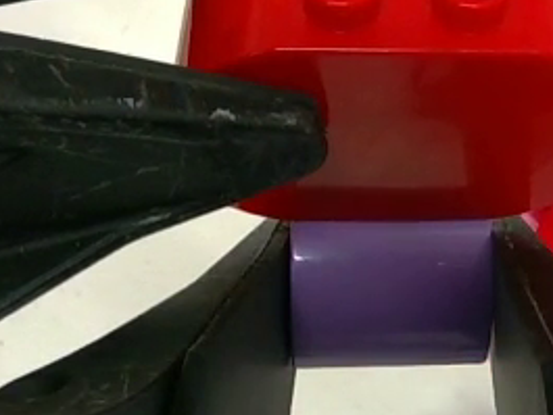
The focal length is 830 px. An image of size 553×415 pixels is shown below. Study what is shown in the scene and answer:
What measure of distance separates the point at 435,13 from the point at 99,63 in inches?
1.58

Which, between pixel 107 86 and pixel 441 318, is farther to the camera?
pixel 441 318

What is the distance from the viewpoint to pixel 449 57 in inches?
3.81

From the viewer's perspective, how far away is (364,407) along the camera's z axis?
35.7 cm

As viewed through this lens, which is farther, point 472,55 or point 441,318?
point 441,318

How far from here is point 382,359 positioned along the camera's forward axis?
13.3 cm

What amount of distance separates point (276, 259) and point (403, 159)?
0.076 ft

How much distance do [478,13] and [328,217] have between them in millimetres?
45

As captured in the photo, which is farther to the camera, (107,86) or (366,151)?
(366,151)

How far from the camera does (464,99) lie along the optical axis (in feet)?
0.338

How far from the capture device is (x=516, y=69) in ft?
0.322

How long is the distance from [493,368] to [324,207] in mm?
36

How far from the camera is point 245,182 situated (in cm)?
10.9

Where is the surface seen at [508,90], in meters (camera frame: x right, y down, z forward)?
(0.029, -0.015, 0.101)

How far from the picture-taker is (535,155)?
0.113 metres

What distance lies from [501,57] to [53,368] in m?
0.059

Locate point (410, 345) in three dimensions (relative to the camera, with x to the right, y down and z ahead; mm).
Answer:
(21, 21, 129)

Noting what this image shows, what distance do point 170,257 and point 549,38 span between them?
1.090 feet

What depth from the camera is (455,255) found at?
124 mm

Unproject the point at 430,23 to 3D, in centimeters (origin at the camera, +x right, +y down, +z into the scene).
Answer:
(1.9, -2.3, 9.9)

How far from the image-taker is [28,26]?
0.487 metres
